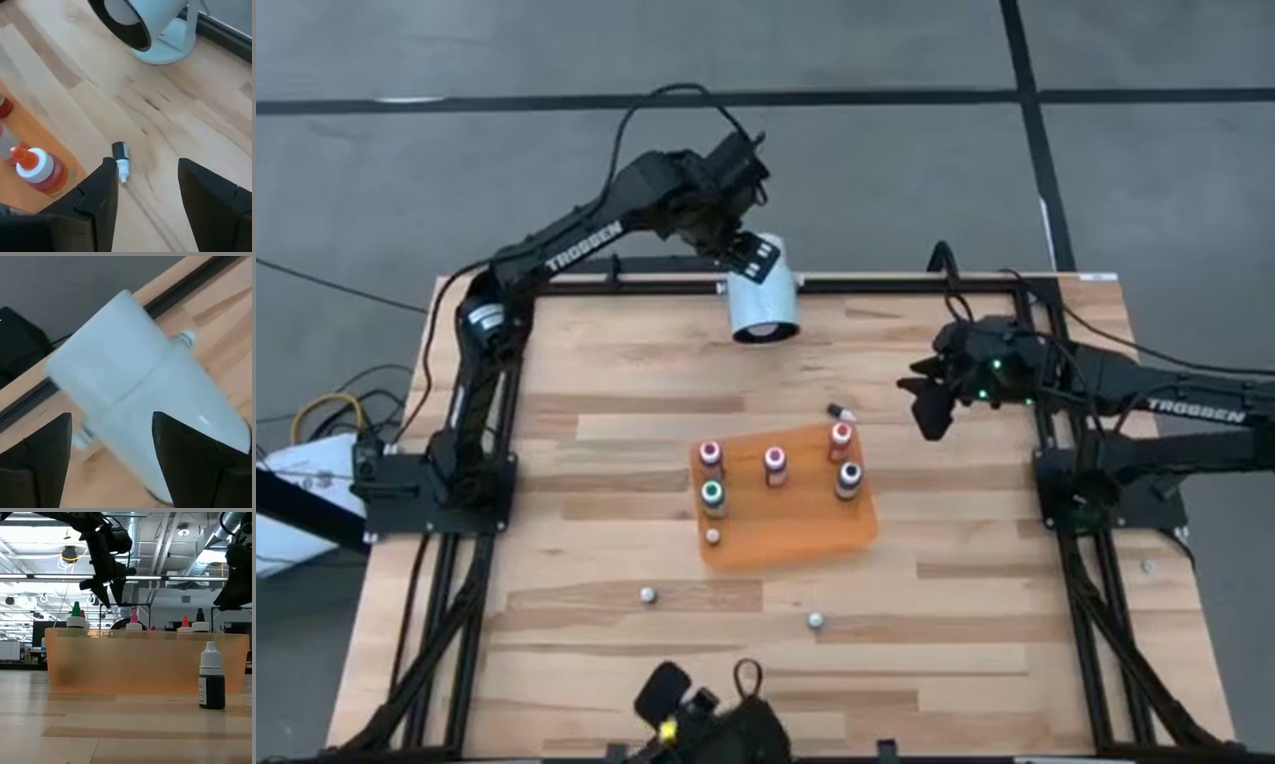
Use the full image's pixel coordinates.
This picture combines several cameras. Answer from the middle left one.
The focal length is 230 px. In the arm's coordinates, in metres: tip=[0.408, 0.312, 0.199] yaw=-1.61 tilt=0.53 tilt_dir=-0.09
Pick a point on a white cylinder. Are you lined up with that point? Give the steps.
White cylinder: at (147, 397)
Going straight down, the gripper lands at: (106, 424)
Error right in the image ~ 0.025 m
Error up in the image ~ 0.018 m
Image right, in the arm's axes = (cos(yaw), sin(yaw)) = (cos(-1.61), sin(-1.61)) = (-0.039, -0.999)
Image up, in the arm's axes = (-sin(yaw), cos(yaw)) = (0.999, -0.039)
Move = error right * image right + error up * image up = 0.025 * (-0.039, -0.999) + 0.018 * (0.999, -0.039) = (0.017, -0.026) m
Goal = tip + move = (0.408, 0.312) + (0.017, -0.026) = (0.425, 0.286) m
Distance to move = sqrt(0.017**2 + (-0.026)**2) = 0.031 m
Lined up (within 0.02 m)? 0.031 >= 0.02, so no
